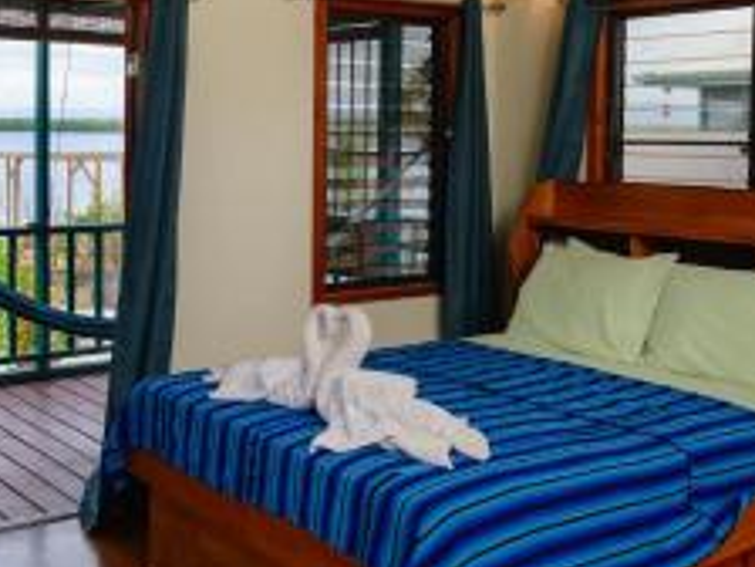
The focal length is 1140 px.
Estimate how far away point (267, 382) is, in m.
3.19
